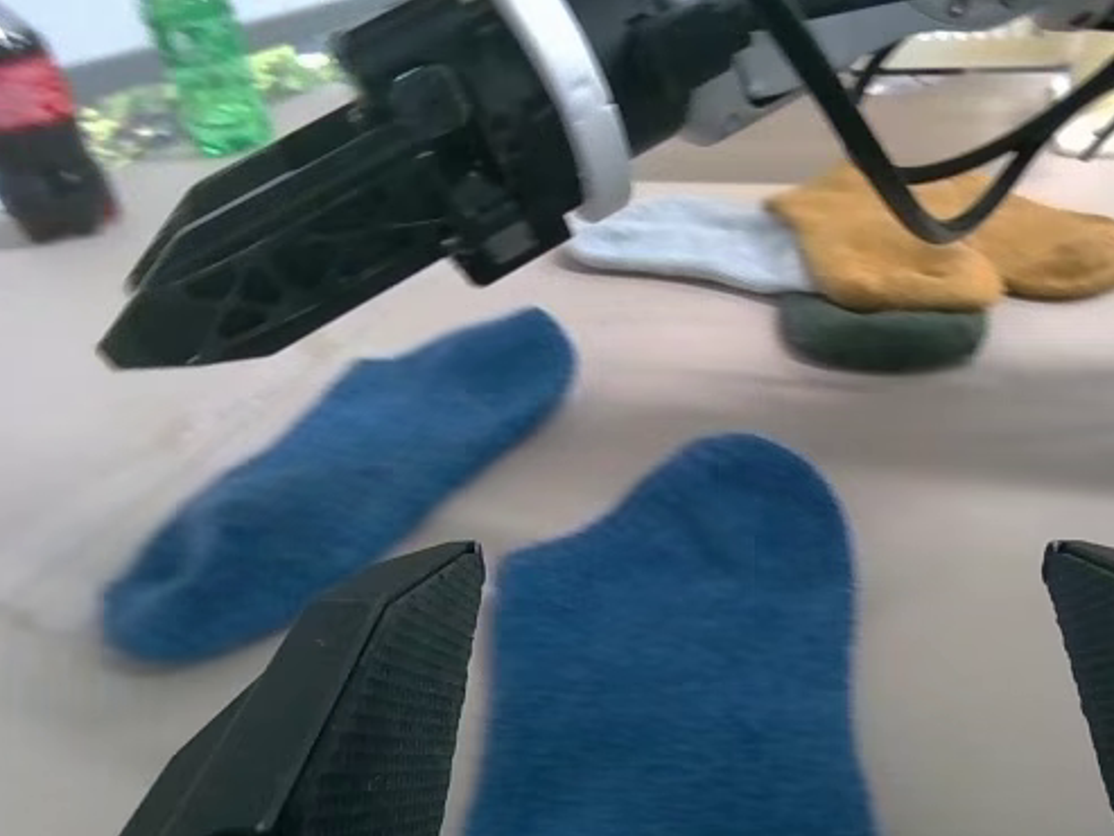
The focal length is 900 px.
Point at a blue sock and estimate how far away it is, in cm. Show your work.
Position in the image: (419, 421)
Opposite edges: (134, 653), (546, 314)
Span in pixels = sqrt((546 - 134)^2 + (653 - 314)^2) = 534 px
Physical span ≈ 16.1 cm
Depth = focal length * physical span / span in pixels = 900 * 16.1 / 534 = 27.1 cm
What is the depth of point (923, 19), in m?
0.207
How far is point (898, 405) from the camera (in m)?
0.281
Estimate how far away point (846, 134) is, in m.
0.203
